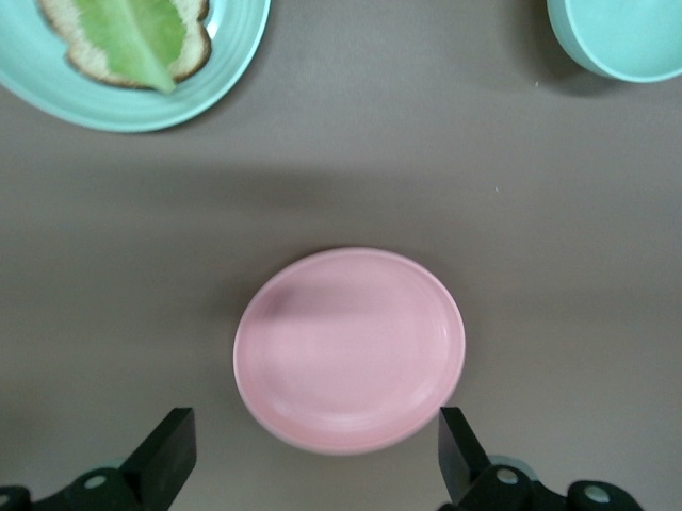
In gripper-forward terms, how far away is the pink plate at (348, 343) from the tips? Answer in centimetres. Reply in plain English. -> Along where the gripper points, the separation between its tips and the pink plate at (348, 343) is 20.5 cm.
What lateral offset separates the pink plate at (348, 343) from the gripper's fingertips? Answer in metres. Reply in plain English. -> The lateral move that lines the hand up with the pink plate at (348, 343) is 0.014 m right.
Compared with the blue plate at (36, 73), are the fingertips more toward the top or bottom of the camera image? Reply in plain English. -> The fingertips are nearer the bottom of the camera image than the blue plate at (36, 73).
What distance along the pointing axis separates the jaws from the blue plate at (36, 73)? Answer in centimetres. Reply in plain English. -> In the pointing direction, the distance still to close between the jaws and the blue plate at (36, 73) is 11.9 cm.
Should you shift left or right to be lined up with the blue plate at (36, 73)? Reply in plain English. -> The blue plate at (36, 73) lies to the gripper's left.
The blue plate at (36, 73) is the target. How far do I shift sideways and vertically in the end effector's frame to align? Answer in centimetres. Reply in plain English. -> The alignment correction needed for the blue plate at (36, 73) in the gripper's frame is 19.1 cm left and 17.4 cm up.
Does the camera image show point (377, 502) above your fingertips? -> No.
